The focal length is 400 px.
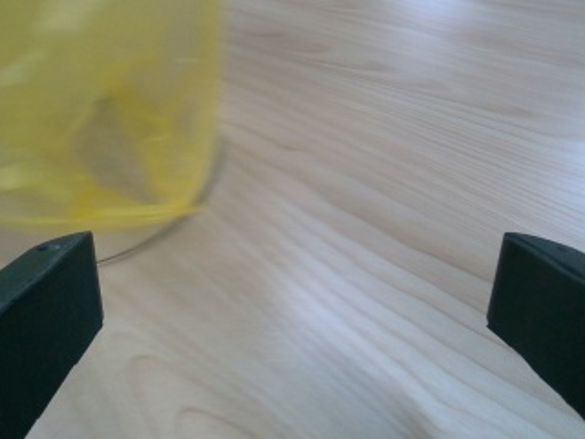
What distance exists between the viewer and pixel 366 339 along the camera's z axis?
0.505 feet

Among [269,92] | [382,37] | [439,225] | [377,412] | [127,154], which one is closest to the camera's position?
[377,412]

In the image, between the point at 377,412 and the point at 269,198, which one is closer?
the point at 377,412

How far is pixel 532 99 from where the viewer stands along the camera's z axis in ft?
0.762

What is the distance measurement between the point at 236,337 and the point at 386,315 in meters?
0.060

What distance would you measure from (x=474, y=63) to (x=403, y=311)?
0.181 metres

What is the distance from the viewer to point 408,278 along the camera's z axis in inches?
6.64

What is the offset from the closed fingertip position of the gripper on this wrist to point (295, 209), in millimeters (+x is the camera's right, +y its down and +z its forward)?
(1, -11, 83)

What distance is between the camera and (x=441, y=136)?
0.220 meters

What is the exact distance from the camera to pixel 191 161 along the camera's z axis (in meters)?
0.222

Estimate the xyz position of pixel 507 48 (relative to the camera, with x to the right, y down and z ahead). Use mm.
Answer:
(137, -110, 265)

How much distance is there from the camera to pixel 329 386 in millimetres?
144

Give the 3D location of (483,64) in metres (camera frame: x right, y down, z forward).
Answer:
(0.118, -0.096, 0.256)

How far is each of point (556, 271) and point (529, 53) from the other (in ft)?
0.779

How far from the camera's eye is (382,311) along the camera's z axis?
16.1 cm

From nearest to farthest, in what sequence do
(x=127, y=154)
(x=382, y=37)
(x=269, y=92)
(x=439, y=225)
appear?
(x=439, y=225)
(x=127, y=154)
(x=269, y=92)
(x=382, y=37)

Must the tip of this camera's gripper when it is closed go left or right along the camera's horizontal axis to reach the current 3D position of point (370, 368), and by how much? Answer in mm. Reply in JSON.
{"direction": "right", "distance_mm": 28}

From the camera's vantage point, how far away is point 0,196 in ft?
0.680

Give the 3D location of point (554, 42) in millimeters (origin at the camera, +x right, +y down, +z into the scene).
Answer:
(165, -112, 264)

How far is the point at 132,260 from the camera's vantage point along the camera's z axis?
18.4cm

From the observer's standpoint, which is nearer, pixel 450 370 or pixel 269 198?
pixel 450 370

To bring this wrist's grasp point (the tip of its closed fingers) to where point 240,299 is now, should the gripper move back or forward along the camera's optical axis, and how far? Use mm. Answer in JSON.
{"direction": "forward", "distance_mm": 55}

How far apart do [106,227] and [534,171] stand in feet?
0.699

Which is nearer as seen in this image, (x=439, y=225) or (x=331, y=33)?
(x=439, y=225)

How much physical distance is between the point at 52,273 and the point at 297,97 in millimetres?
207

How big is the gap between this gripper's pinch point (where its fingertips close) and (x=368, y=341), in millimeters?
64

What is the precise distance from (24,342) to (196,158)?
0.171 m
